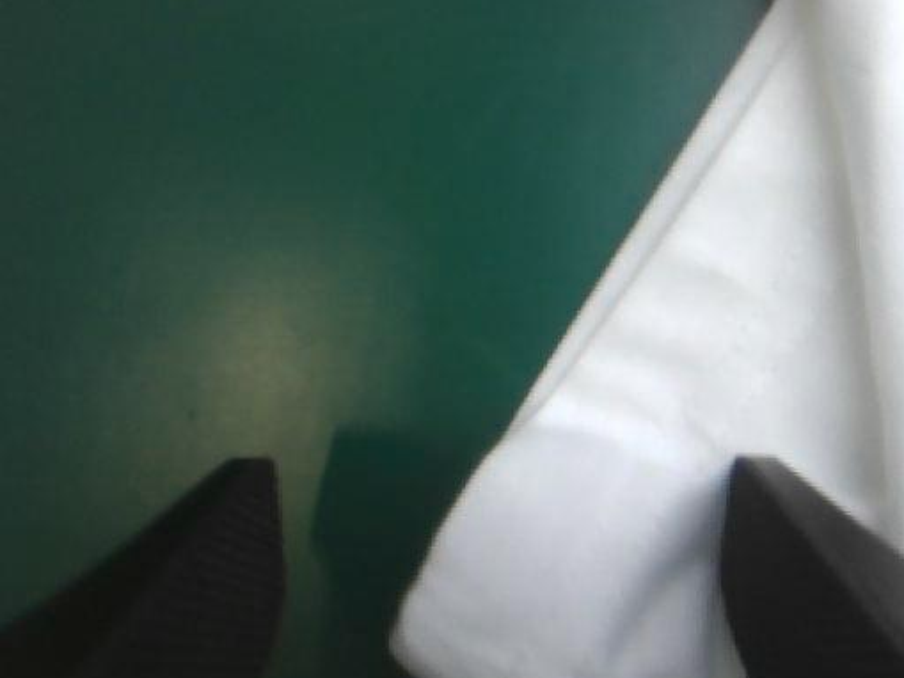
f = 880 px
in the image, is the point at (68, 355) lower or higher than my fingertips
higher
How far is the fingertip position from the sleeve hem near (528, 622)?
1.6 centimeters
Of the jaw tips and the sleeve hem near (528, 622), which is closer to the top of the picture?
the jaw tips
